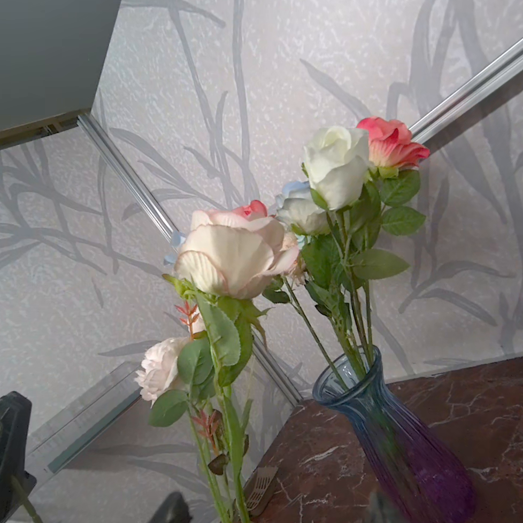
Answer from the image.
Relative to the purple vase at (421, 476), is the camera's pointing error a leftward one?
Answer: Yes.
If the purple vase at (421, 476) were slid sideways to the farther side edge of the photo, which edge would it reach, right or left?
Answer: Left.
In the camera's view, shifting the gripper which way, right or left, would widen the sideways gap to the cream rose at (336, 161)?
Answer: Left.
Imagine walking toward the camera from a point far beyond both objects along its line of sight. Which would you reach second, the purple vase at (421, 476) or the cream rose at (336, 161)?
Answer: The cream rose.
